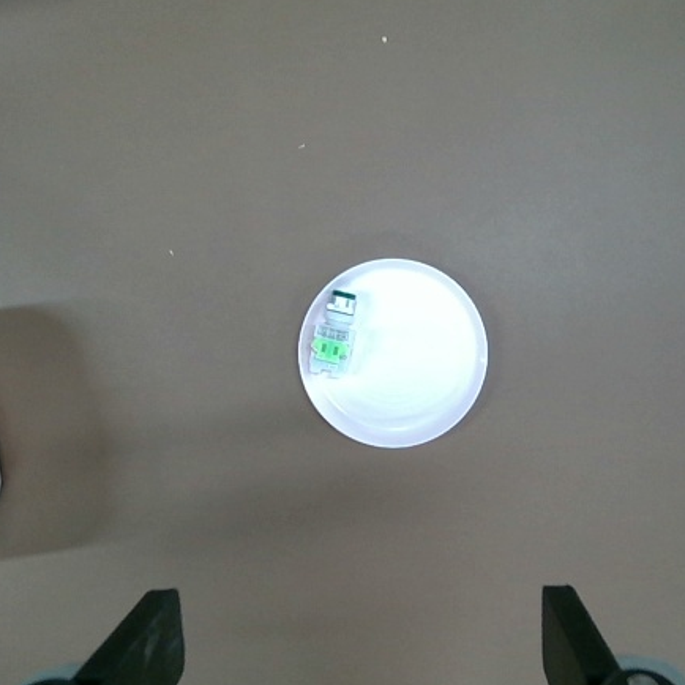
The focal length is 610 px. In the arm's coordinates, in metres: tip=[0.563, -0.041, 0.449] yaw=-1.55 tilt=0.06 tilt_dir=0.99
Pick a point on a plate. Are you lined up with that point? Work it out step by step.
Plate: pixel (411, 382)
Spot straight below the gripper: (410, 399)
Gap right in the image ≈ 0.001 m
Gap up in the image ≈ 0.017 m
Image right, in the arm's axes = (cos(yaw), sin(yaw)) = (cos(-1.55), sin(-1.55)) = (0.021, -1.000)
Image up, in the arm's axes = (-sin(yaw), cos(yaw)) = (1.000, 0.021)
Move = gap right * image right + gap up * image up = 0.001 * (0.021, -1.000) + 0.017 * (1.000, 0.021) = (0.017, -0.001) m
Target = tip + move = (0.563, -0.041) + (0.017, -0.001) = (0.580, -0.042) m
Distance to move = sqrt(0.017^2 + (-0.001)^2) = 0.017 m
Lined up (within 0.02 m)? 0.017 < 0.02, so yes
